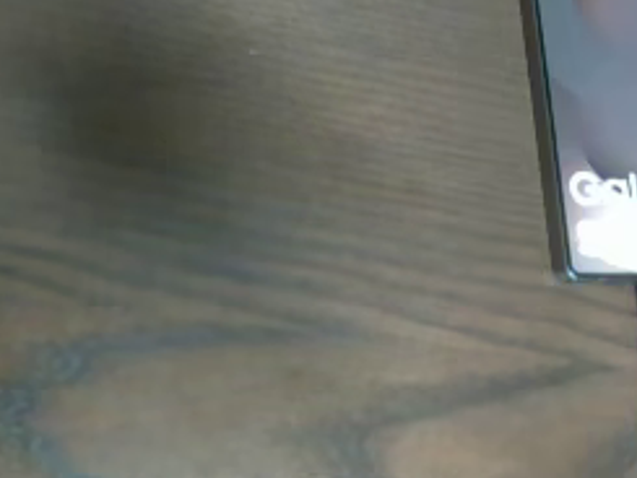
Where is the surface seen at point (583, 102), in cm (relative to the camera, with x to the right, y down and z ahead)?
(9.4, -4.9, 33.8)

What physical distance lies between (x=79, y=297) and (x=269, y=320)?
0.062m

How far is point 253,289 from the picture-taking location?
10.96 inches

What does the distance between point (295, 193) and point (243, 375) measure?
0.065 metres

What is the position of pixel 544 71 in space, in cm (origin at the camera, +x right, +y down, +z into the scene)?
(8.0, -6.1, 33.6)

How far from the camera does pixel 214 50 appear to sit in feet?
0.969

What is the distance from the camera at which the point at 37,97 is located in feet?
0.876

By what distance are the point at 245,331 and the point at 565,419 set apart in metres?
0.116

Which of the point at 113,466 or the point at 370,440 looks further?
the point at 370,440

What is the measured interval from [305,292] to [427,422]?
59 millimetres

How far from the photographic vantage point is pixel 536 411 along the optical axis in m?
0.306

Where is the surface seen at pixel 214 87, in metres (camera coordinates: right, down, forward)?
(-0.036, -0.052, 0.292)

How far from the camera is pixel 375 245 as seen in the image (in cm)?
29.9

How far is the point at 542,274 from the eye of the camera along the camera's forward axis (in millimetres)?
320

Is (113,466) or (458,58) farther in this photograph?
(458,58)

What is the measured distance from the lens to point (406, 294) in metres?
0.299

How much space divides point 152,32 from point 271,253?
0.086 meters

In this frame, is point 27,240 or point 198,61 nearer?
point 27,240

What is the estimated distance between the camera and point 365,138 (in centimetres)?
30.8

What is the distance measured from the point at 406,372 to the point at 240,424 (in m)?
0.060

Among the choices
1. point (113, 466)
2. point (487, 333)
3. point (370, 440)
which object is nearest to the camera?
point (113, 466)

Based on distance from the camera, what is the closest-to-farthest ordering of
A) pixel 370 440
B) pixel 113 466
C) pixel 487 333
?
pixel 113 466 < pixel 370 440 < pixel 487 333

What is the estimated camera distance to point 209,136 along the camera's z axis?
0.939 ft
